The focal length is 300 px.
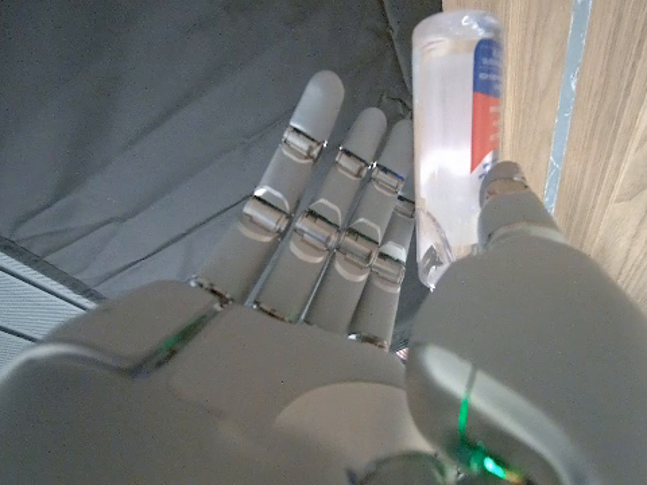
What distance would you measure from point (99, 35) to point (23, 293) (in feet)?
2.31

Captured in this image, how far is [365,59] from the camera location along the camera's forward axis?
0.49m

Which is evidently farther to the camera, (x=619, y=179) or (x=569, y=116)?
(x=569, y=116)

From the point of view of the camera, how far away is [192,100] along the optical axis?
0.50 m

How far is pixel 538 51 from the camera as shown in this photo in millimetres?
294

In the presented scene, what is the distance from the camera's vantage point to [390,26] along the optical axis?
46.0 centimetres

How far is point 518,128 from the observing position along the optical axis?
0.39 meters

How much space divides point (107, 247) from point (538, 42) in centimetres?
77.8

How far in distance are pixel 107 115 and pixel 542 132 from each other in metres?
0.61

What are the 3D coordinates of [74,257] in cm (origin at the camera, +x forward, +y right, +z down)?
(66.9, -50.1, 3.1)

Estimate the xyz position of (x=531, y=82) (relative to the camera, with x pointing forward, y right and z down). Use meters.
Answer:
(0.324, 0.239, -0.169)

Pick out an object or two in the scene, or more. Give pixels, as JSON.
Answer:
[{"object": "glue bottle", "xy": [456, 135]}]

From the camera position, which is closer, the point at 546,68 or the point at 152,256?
the point at 546,68

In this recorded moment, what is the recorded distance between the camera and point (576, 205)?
33.0cm

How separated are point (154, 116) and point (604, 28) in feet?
1.85

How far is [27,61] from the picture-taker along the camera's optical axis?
450 mm

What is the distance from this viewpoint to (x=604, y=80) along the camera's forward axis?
0.23 metres

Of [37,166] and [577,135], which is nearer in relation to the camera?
[577,135]
